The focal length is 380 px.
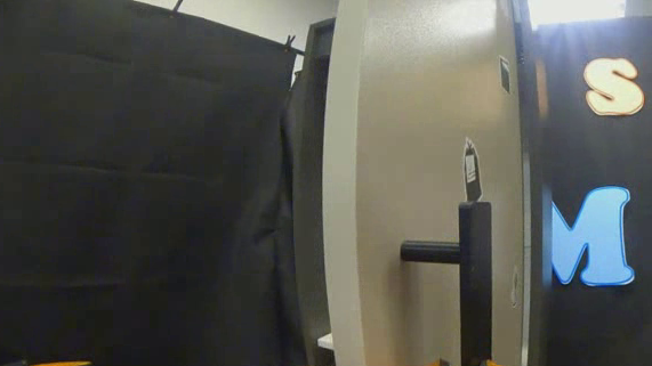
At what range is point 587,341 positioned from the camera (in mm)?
631

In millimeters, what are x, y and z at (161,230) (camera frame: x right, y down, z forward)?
(-541, 155, 1078)

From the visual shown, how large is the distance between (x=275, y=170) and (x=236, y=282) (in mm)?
463

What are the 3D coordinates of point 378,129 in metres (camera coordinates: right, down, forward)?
(0.021, -0.025, 0.145)

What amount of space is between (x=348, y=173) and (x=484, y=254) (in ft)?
0.201

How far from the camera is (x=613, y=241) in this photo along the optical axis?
64.7 centimetres

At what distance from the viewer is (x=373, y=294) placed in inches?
5.16

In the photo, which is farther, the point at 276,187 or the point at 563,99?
the point at 276,187

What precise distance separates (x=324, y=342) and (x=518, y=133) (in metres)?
0.477

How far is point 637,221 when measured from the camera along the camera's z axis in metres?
0.616

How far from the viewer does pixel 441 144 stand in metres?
0.191

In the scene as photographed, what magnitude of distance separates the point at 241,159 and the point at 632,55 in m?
1.332

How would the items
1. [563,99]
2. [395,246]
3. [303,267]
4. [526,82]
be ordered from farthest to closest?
[563,99] > [303,267] > [526,82] > [395,246]

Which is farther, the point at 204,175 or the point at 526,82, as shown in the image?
the point at 204,175

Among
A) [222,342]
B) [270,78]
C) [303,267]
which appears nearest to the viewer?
[303,267]

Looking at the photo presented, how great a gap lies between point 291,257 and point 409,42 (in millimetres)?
1038

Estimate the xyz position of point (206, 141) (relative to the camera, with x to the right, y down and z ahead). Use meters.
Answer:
(-0.426, -0.158, 1.218)

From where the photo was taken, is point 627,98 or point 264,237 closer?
point 627,98

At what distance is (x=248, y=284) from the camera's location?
3.950ft

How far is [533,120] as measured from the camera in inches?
14.56

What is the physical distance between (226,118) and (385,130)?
4.018 ft

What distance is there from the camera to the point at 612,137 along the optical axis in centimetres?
70.4

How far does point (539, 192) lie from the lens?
1.175 ft
